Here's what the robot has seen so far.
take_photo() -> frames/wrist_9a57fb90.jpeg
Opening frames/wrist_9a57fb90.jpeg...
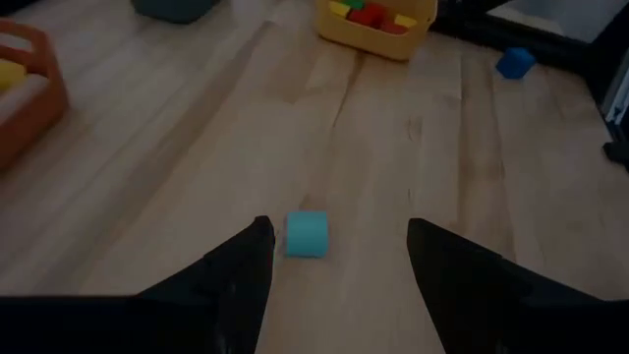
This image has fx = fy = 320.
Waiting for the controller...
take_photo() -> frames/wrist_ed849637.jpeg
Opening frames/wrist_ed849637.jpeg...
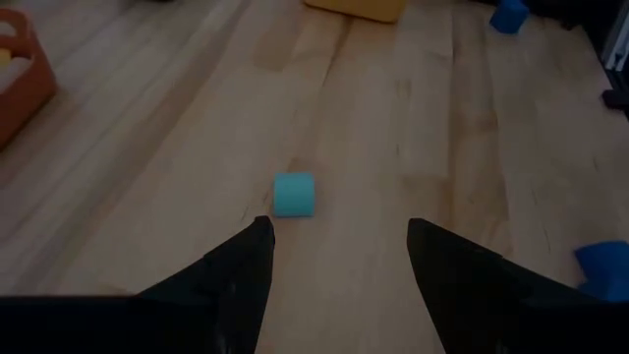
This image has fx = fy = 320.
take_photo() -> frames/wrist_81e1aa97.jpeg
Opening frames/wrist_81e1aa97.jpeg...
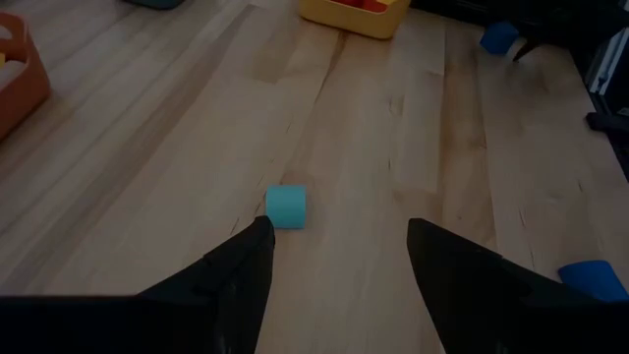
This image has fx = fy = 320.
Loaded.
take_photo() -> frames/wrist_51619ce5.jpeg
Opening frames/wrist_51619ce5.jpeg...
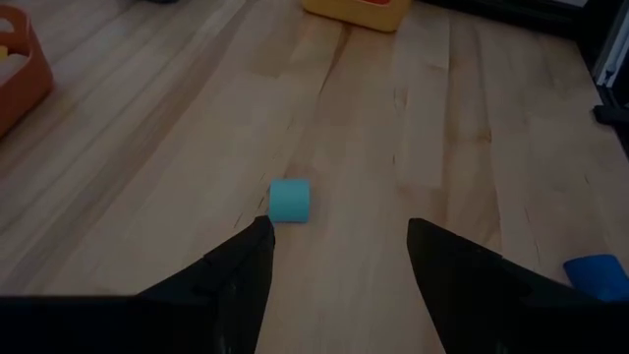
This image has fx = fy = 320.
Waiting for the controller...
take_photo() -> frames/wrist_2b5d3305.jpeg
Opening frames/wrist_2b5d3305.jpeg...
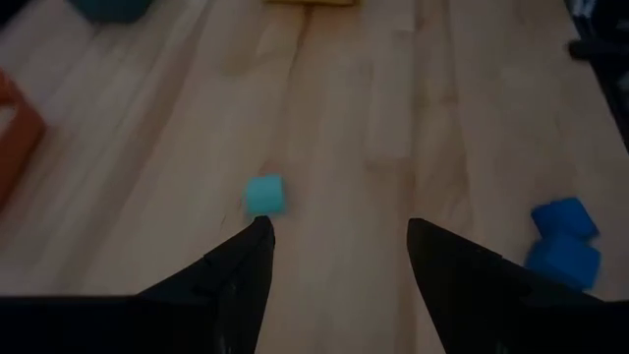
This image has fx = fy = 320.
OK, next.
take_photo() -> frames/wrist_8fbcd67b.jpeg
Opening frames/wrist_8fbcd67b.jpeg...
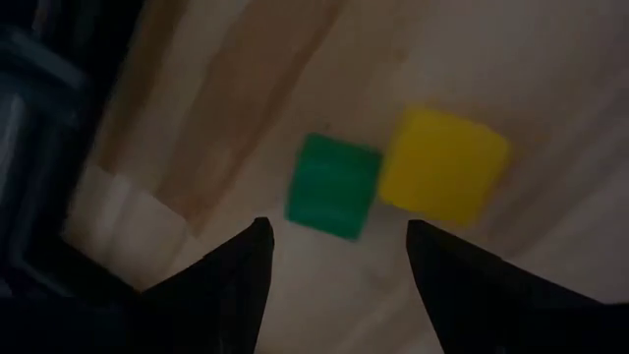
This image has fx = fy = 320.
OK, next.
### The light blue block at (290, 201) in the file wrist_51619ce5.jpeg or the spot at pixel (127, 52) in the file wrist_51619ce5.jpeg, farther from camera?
the spot at pixel (127, 52) in the file wrist_51619ce5.jpeg

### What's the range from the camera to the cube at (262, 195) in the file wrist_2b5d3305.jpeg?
25.8 cm

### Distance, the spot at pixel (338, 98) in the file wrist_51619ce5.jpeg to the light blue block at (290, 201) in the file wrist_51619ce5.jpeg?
14.6 cm

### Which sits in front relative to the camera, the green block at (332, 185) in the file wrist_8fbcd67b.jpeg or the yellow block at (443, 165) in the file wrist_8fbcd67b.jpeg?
the yellow block

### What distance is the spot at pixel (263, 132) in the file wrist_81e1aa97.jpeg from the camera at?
29.7 cm

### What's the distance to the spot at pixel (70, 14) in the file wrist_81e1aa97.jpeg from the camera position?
36.6 cm

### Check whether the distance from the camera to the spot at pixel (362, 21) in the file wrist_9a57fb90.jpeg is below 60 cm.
yes

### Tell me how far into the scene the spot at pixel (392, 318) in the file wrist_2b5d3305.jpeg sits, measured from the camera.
22.4 cm

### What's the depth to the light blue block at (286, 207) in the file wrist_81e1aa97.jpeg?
23.5 cm

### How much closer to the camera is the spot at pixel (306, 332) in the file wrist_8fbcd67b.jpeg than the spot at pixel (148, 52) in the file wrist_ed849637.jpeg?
17.7 cm

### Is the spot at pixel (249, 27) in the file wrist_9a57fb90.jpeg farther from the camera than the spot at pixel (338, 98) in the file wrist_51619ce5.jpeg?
yes

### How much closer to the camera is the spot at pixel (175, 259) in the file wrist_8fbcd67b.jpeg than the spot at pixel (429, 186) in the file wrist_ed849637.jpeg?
11.0 cm

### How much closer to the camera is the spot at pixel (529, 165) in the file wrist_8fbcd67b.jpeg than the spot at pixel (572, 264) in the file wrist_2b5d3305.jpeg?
9.8 cm

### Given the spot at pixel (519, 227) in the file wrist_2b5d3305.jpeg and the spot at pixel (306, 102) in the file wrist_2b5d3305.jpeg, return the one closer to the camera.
the spot at pixel (519, 227) in the file wrist_2b5d3305.jpeg

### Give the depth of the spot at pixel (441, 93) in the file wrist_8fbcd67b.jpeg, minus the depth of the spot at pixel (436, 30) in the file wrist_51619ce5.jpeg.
-32.9 cm

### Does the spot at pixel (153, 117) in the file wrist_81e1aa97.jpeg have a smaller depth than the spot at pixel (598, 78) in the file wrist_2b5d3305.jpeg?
yes

